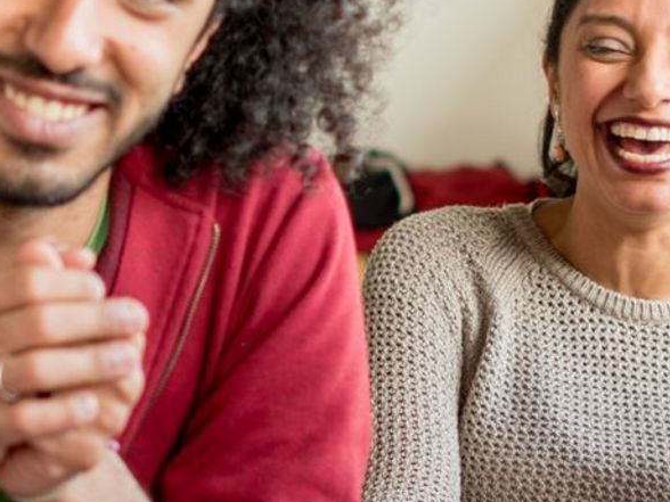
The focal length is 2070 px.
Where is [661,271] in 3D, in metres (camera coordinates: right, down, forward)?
(0.29, 0.02, 1.86)

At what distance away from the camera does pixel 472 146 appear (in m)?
3.96

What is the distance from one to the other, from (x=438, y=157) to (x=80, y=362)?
9.54 feet

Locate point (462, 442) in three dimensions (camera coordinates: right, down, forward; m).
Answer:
(0.11, 0.17, 1.81)

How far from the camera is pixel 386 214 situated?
3665 mm

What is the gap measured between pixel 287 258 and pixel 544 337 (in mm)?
480

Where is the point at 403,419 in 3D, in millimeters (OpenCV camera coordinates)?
(57, 142, 1741)

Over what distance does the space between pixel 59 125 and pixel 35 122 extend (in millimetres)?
15

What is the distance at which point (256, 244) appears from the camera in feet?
4.64

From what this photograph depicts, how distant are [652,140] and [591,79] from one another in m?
0.08

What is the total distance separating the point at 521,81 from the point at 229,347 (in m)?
2.66

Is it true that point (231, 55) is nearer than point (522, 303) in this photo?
Yes

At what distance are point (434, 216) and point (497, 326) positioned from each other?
0.48ft

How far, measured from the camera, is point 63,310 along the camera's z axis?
107cm

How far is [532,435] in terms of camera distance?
1.80 m

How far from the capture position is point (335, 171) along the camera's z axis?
1.75m

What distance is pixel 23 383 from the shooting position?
3.51ft

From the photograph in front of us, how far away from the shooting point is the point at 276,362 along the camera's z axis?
136 centimetres

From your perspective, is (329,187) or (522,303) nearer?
(329,187)

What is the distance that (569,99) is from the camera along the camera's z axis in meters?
1.87

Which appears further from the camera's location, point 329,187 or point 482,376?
point 482,376
